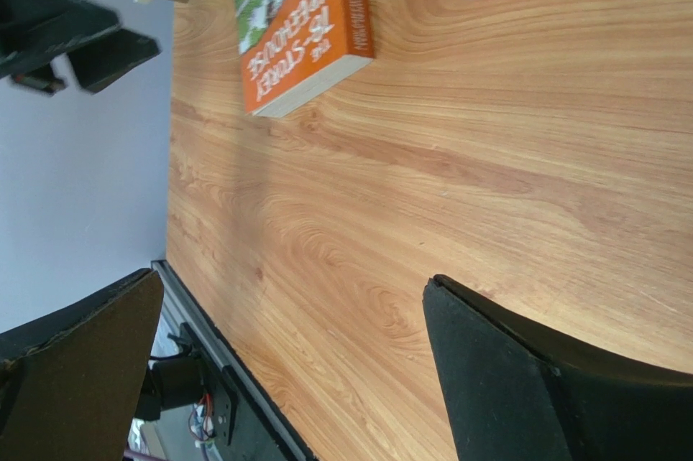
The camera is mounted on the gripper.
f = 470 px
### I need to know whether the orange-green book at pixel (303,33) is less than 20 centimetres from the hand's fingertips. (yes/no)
no

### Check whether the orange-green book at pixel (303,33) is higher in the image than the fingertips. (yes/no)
yes

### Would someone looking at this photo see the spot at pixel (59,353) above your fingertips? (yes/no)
no

